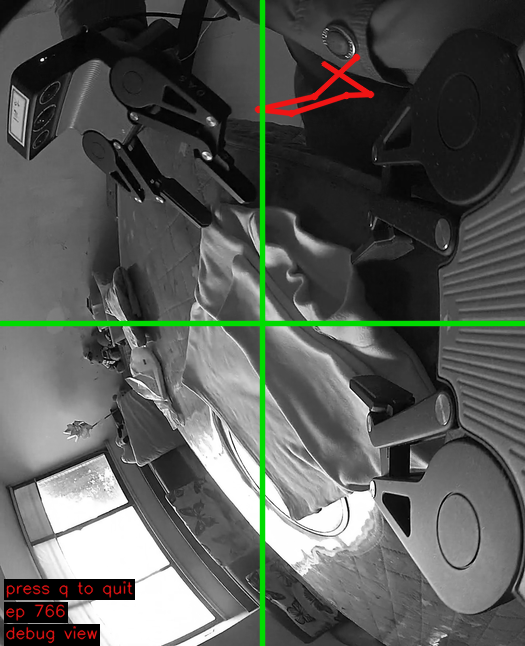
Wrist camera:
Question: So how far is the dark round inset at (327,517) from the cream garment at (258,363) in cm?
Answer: 23.4

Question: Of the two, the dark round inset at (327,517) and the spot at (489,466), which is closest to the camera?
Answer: spot at (489,466)

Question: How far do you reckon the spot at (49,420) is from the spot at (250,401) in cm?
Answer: 258.4

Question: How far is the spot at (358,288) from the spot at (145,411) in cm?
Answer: 216.7

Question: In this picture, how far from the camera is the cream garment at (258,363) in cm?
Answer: 26.8

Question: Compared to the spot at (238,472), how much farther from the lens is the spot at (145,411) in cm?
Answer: 144.6

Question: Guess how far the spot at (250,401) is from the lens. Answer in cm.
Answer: 35.1

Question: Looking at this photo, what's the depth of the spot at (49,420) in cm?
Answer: 187.4

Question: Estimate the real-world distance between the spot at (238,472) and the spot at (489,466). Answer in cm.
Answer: 53.0

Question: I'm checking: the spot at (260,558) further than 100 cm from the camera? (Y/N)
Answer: Y.

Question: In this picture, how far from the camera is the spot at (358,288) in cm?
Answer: 15.8

